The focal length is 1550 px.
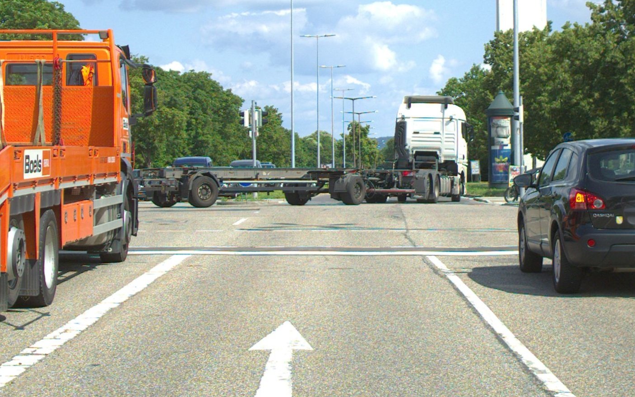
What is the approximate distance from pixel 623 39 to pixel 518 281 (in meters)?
55.5

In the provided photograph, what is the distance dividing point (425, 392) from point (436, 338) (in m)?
2.70

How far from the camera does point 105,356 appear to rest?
11306 millimetres

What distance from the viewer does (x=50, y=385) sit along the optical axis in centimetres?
994

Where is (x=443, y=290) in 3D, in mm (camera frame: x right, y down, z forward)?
(1320, 961, 16221)

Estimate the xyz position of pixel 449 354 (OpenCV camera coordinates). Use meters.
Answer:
(0.96, 1.13, 11.34)

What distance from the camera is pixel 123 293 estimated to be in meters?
16.3

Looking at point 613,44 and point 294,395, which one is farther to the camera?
point 613,44

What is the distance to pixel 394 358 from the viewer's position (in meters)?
11.0

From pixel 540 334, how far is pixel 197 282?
5864mm

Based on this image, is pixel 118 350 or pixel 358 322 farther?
pixel 358 322

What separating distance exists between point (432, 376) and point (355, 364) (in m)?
0.78

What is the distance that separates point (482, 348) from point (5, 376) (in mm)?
3577

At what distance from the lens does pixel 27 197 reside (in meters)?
13.0

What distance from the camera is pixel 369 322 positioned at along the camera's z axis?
44.1 ft

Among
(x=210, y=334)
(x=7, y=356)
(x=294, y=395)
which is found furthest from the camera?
(x=210, y=334)

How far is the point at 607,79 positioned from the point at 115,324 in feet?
201

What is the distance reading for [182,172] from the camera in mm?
43416

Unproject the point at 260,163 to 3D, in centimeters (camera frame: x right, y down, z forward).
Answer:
(-164, -100, 4435)

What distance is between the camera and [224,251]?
72.2 ft

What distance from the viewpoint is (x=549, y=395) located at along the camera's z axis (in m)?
9.44

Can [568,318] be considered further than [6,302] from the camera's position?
Yes

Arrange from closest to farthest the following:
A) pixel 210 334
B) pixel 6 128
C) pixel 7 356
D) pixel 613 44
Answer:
1. pixel 7 356
2. pixel 210 334
3. pixel 6 128
4. pixel 613 44
